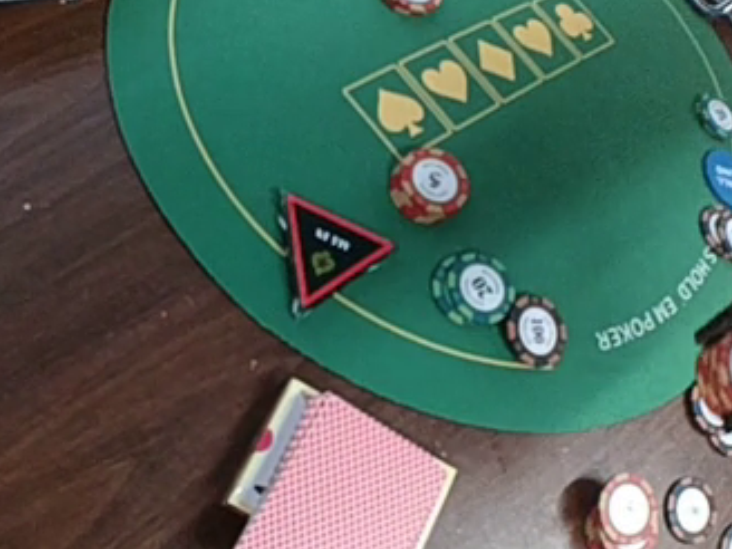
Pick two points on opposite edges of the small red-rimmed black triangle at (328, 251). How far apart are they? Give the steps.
True size ≈ 5.5 cm
Opposite edges: (288, 255), (392, 245)
Size in the image = √((392 - 288)² + (255 - 245)²) = 104 px
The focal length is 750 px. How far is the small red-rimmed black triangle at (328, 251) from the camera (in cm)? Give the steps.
Depth = focal length × true size / size in the image = 750 × 5.5 / 104 = 39.7 cm
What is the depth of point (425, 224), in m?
0.406
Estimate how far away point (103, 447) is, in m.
0.333
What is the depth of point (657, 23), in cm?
51.7
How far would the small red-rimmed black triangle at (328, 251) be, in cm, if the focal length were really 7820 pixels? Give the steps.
Depth = focal length × true size / size in the image = 7820 × 5.5 / 104 = 413.6 cm
